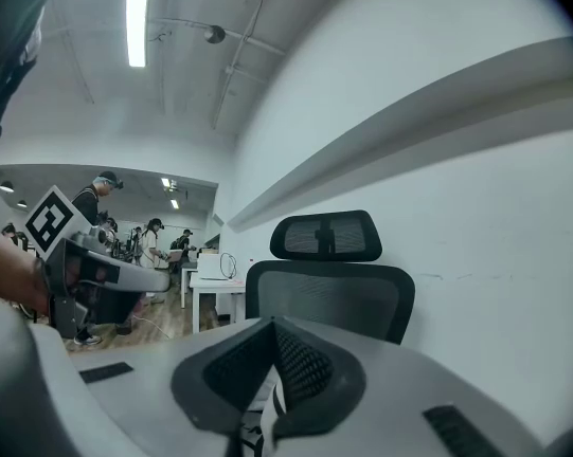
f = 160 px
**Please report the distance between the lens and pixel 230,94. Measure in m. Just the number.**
1.68

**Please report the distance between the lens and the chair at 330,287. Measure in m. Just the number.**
0.46

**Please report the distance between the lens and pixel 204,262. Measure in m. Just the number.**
1.39

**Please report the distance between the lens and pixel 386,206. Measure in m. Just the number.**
0.52

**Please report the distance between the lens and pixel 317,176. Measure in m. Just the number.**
0.86

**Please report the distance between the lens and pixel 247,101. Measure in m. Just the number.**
1.81

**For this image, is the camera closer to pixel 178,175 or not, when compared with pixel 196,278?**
Nope

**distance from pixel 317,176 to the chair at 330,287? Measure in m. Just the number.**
0.61

